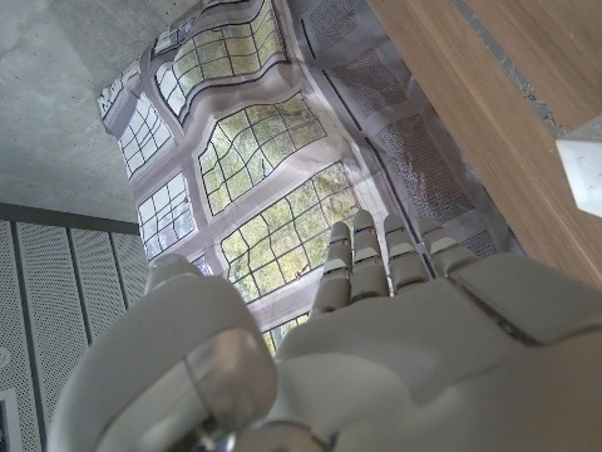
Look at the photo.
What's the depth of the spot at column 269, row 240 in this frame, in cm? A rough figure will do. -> 61 centimeters
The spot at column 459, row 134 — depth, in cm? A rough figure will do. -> 49 centimeters
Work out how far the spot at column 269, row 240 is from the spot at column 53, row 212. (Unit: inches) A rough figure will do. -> 54 inches
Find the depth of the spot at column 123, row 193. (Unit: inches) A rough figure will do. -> 59 inches
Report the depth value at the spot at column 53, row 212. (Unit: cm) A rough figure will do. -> 142 centimeters
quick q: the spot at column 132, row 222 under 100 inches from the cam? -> yes
